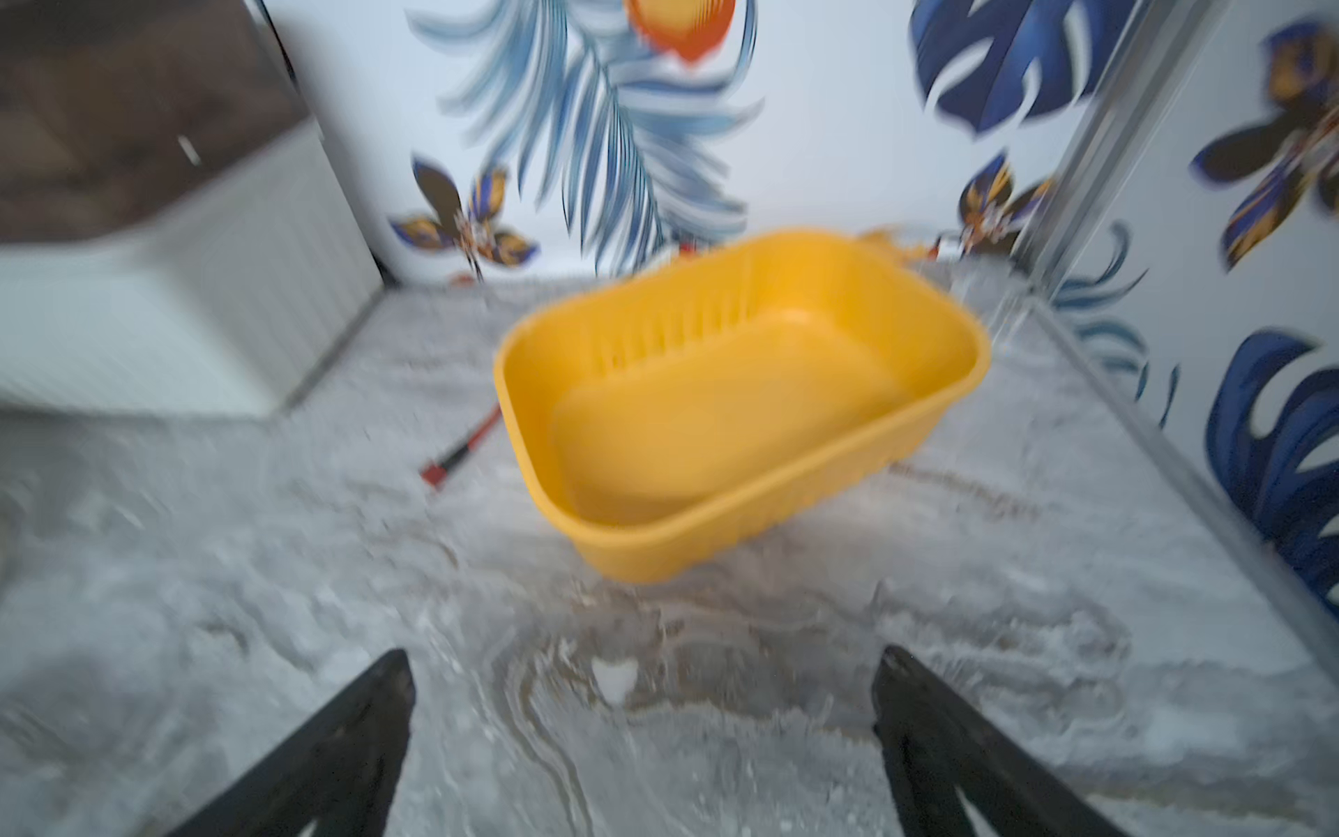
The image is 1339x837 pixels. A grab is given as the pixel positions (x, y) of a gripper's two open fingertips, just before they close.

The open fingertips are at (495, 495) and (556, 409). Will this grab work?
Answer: No

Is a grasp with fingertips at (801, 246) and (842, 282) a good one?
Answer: No

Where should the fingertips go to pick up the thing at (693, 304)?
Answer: [[474, 469], [579, 430]]

